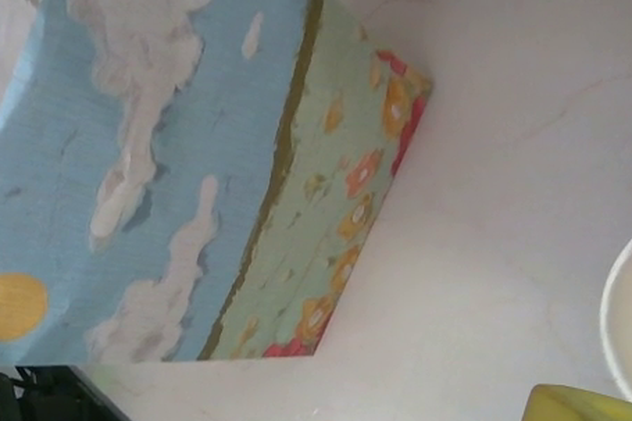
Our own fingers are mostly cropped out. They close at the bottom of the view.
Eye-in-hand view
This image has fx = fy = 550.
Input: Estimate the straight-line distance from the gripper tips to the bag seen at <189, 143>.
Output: Approx. 15.5 centimetres.
